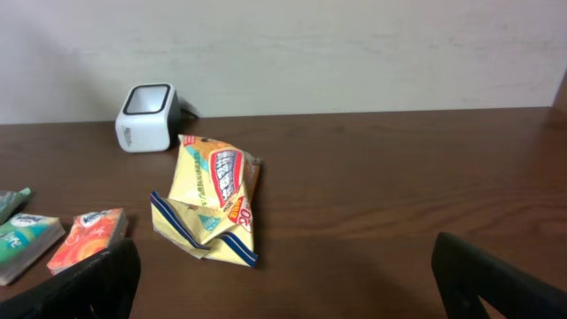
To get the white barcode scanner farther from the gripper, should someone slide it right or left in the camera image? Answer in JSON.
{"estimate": "left"}
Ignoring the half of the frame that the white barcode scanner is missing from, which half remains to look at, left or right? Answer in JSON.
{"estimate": "left"}
